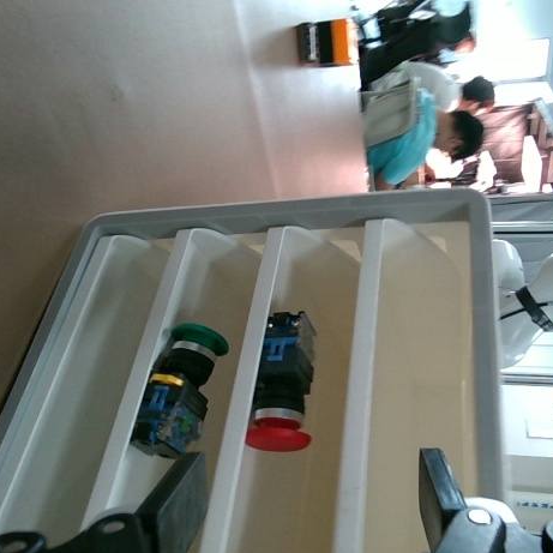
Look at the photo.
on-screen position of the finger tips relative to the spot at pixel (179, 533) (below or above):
above
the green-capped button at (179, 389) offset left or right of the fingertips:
left by 85 mm
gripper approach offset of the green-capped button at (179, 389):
106 mm
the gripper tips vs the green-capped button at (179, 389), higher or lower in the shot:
lower
